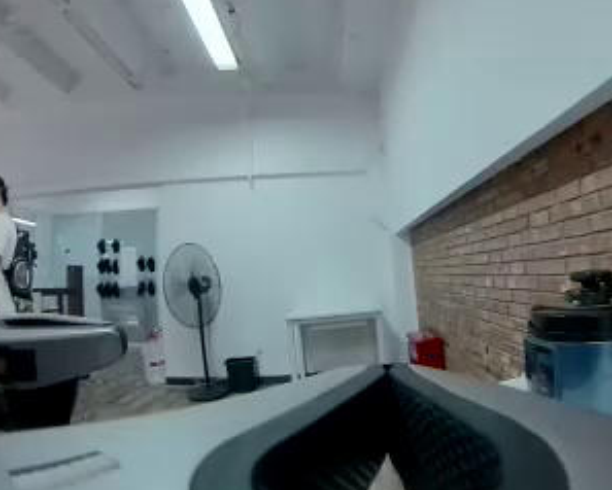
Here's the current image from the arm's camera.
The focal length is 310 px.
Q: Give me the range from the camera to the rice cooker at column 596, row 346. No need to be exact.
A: 0.3 m.
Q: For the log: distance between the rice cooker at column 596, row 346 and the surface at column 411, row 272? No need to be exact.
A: 2.6 m.
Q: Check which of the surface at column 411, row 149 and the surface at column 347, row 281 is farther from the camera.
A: The surface at column 347, row 281.
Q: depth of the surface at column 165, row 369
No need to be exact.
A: 3.2 m.
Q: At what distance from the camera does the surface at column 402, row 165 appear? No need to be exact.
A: 2.3 m.
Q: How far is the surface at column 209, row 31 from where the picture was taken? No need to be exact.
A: 2.3 m.
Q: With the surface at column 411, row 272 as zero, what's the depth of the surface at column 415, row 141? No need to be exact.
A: -0.9 m.
